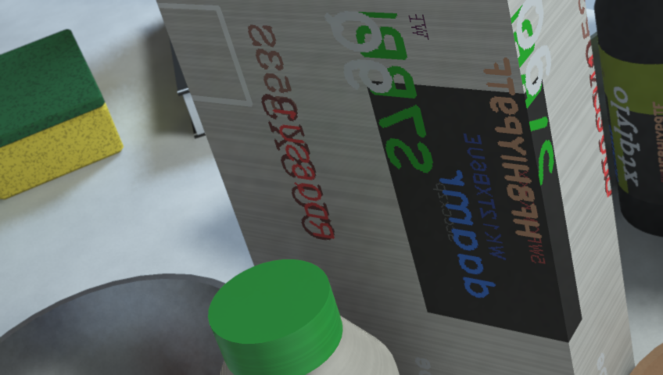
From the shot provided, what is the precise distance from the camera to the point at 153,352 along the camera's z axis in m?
0.396

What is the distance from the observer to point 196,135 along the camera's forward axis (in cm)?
55.1

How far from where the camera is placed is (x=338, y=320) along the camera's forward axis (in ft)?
0.870

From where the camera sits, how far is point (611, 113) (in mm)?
391

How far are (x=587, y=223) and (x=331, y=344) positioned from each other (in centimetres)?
7.4

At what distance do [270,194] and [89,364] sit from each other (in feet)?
0.409

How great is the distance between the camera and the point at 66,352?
394mm

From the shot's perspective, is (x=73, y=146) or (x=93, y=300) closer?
(x=93, y=300)

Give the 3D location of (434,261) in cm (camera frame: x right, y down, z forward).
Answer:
(2.7, 1.9, 29.1)

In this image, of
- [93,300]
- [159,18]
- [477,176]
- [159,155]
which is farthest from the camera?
[159,18]

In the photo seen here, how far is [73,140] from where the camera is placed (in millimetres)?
544

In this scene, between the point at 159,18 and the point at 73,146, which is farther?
the point at 159,18

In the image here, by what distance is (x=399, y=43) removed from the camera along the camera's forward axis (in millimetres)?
253

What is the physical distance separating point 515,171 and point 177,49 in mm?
98

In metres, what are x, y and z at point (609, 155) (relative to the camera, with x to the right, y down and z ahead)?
(0.106, -0.012, 0.425)

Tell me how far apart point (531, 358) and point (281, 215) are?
0.080 meters

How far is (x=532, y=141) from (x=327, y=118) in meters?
0.056

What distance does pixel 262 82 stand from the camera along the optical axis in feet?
0.936

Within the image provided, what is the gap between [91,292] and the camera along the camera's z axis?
0.392m

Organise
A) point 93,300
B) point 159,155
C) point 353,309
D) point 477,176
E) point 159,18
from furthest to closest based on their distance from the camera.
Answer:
point 159,18 → point 159,155 → point 93,300 → point 353,309 → point 477,176

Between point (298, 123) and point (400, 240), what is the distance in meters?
0.041

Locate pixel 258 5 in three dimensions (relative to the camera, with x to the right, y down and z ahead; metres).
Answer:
(-0.018, -0.044, 0.269)

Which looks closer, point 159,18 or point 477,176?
point 477,176
